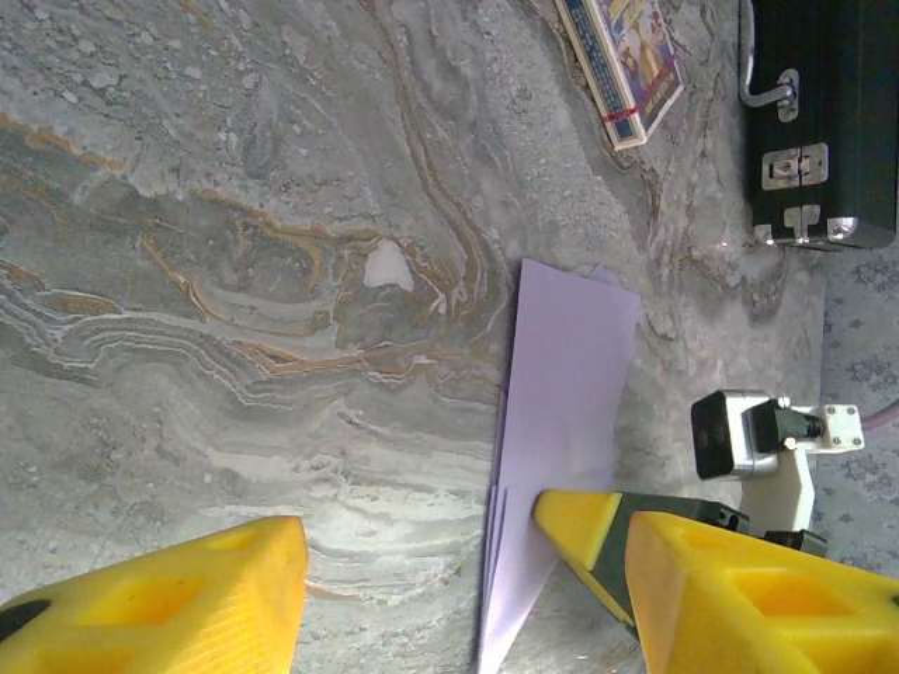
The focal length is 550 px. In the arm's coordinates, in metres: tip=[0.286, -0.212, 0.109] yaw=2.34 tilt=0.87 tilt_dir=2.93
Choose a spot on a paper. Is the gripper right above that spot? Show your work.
Paper: at (572, 350)
Going straight down, the gripper lands at: (236, 455)
Error right in the picture ≈ 0.168 m
Error up in the picture ≈ 0.027 m
Picture right, in the arm's axes = (cos(yaw), sin(yaw)) = (cos(2.34), sin(2.34)) = (-0.696, 0.718)
Picture up, in the arm's axes = (-sin(yaw), cos(yaw)) = (-0.718, -0.696)
Move = error right × picture right + error up × picture up = 0.168 × (-0.696, 0.718) + 0.027 × (-0.718, -0.696) = (-0.136, 0.102) m
Target = tip + move = (0.286, -0.212) + (-0.136, 0.102) = (0.150, -0.110) m
Distance to move = √((-0.136)² + 0.102²) = 0.170 m
Lined up (within 0.02 m)? 0.170 ≥ 0.02, so no
